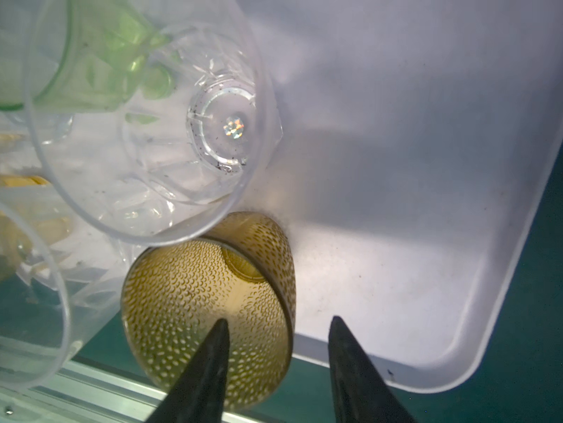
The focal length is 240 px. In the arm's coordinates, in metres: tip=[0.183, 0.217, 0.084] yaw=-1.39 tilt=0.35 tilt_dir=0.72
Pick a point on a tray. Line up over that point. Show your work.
Tray: pixel (426, 94)
Spot straight below the gripper: (293, 260)
Error right in the image ≈ 0.073 m
Error up in the image ≈ 0.099 m
Image right, in the arm's axes = (cos(yaw), sin(yaw)) = (cos(-1.39), sin(-1.39)) = (0.180, -0.984)
Image up, in the arm's axes = (-sin(yaw), cos(yaw)) = (0.984, 0.180)
Move = error right × image right + error up × image up = 0.073 × (0.180, -0.984) + 0.099 × (0.984, 0.180) = (0.111, -0.054) m
Goal = tip + move = (0.183, 0.217) + (0.111, -0.054) = (0.294, 0.163) m
Distance to move = √(0.111² + (-0.054)²) = 0.123 m
Lined up before the move (within 0.02 m)? 0.123 ≥ 0.02, so no
